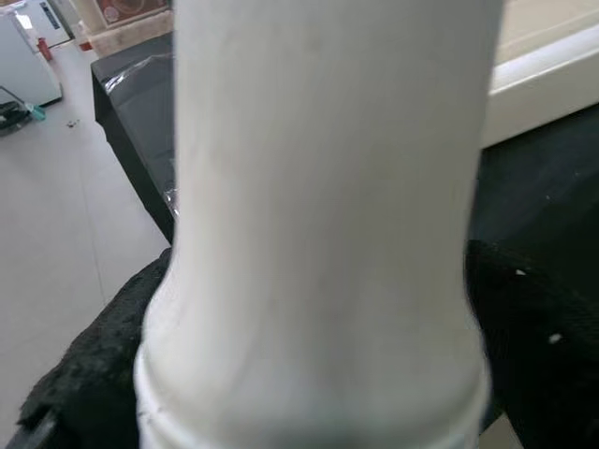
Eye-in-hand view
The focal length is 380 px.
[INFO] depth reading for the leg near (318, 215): 6.2 centimetres
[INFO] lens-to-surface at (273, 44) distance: 8.0 centimetres
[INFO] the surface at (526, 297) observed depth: 6.3 centimetres
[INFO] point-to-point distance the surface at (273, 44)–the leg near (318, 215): 4.2 centimetres
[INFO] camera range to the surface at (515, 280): 6.6 centimetres
